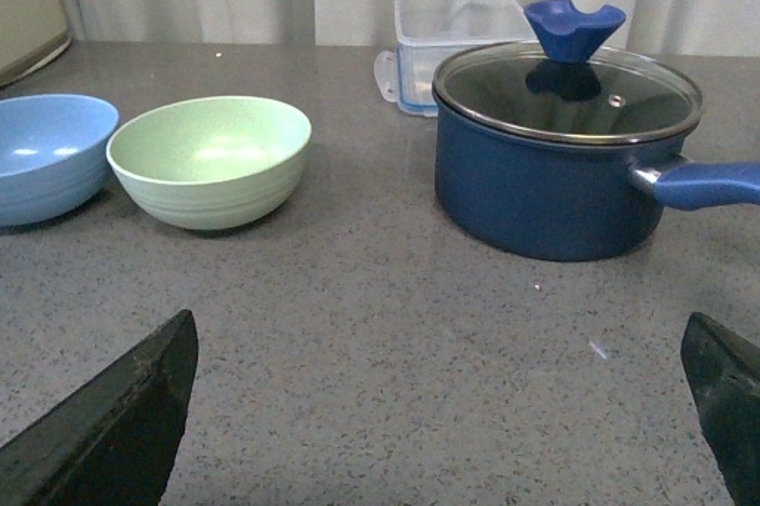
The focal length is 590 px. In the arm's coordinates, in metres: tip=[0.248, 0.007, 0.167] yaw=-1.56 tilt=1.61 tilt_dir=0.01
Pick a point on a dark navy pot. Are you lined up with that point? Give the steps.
Dark navy pot: pixel (565, 153)
Going straight down, the gripper lands: below the picture
Offset right in the picture ≈ 0.089 m
Offset up in the picture ≈ 0.214 m
Picture right, in the arm's axes = (cos(yaw), sin(yaw)) = (cos(-1.56), sin(-1.56)) = (0.011, -1.000)
Picture up, in the arm's axes = (-sin(yaw), cos(yaw)) = (1.000, 0.011)
Move = offset right × picture right + offset up × picture up = 0.089 × (0.011, -1.000) + 0.214 × (1.000, 0.011) = (0.215, -0.087) m
Goal = tip + move = (0.248, 0.007) + (0.215, -0.087) = (0.463, -0.080) m
Distance to move = √(0.215² + (-0.087)²) = 0.232 m
Lined up (within 0.02 m)? 0.232 ≥ 0.02, so no
